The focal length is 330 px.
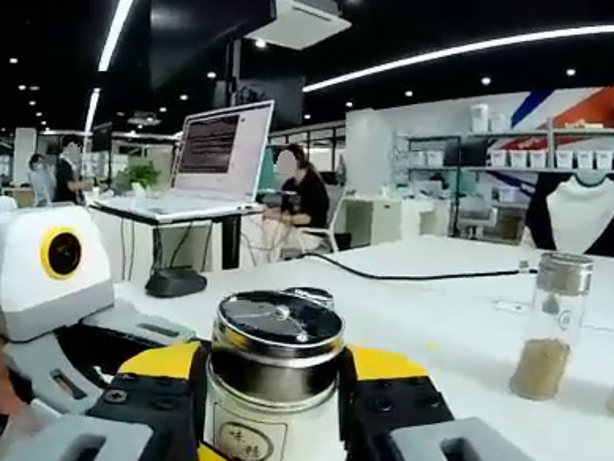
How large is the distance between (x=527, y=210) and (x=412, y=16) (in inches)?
125.07

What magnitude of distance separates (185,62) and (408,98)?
17.489ft

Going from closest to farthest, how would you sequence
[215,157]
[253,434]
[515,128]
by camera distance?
[253,434], [215,157], [515,128]

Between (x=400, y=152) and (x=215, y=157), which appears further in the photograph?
(x=400, y=152)

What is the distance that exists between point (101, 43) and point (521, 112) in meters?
6.27

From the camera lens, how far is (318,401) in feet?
0.34

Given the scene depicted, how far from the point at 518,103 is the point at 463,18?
6.854 ft

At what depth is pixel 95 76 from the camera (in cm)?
436.3

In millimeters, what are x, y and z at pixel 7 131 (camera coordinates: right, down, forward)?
(-5704, -1744, 4227)

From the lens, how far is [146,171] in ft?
9.33

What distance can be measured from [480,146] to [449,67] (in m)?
2.01

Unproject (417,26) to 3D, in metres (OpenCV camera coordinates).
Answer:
(1.411, -2.413, 3.328)

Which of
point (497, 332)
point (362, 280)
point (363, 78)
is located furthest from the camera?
point (363, 78)

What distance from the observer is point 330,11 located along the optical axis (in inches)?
103.52

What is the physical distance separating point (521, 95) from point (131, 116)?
6730mm

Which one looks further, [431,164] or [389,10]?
[431,164]

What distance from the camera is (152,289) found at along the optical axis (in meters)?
0.45

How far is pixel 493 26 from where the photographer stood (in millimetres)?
2992

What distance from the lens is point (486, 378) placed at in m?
0.27

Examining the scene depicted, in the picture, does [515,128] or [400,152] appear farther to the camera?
[400,152]

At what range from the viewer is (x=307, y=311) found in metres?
0.12

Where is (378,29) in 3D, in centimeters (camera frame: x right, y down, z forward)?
(94.2, -244.9, 351.9)

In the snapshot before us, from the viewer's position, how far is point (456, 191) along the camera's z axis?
350.6cm
